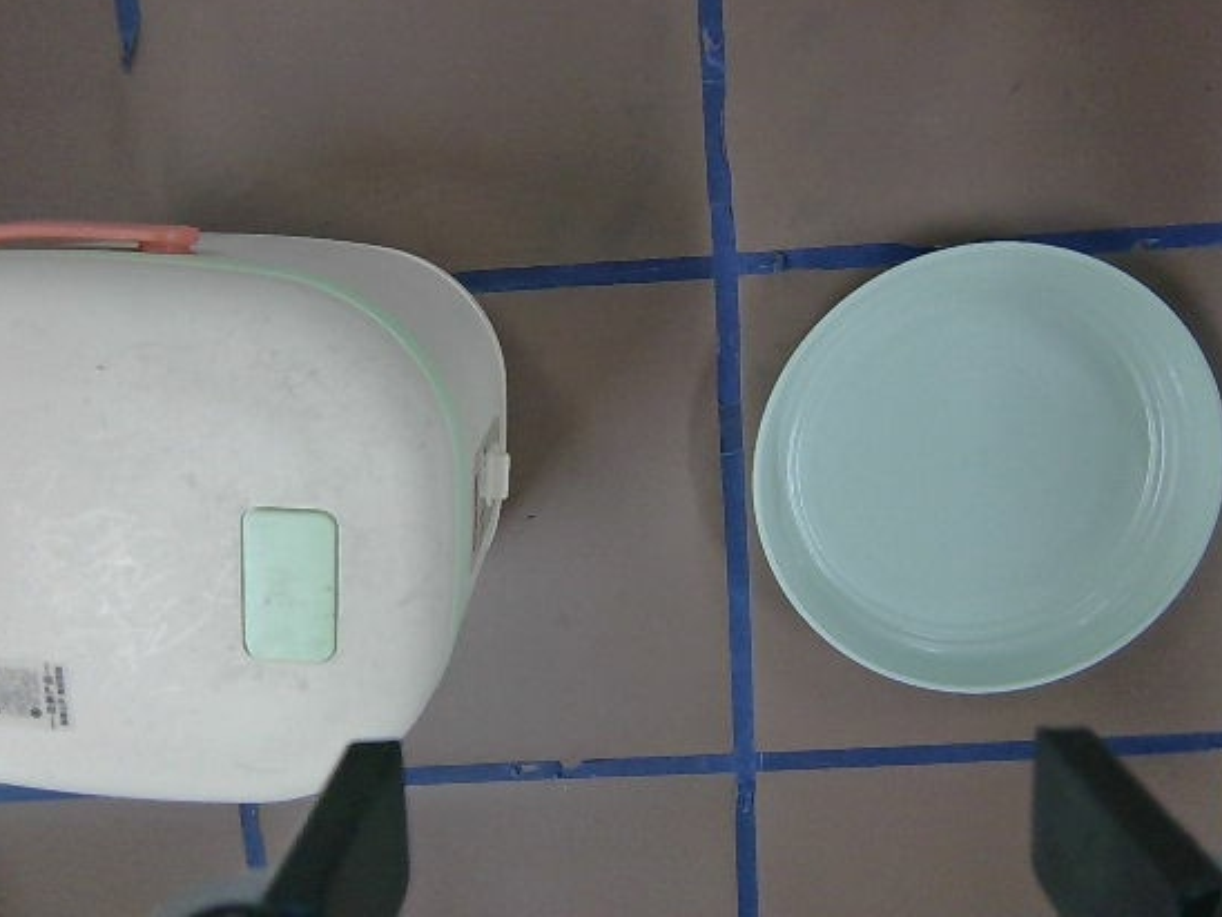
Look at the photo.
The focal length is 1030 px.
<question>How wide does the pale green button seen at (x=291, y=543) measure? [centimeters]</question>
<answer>Close to 2.5 centimeters.</answer>
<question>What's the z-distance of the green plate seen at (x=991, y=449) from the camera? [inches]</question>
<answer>About 17.9 inches.</answer>
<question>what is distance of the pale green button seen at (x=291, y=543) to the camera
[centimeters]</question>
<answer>Around 28.3 centimeters.</answer>
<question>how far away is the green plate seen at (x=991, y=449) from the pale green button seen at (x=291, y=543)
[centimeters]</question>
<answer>Estimated: 30.3 centimeters.</answer>
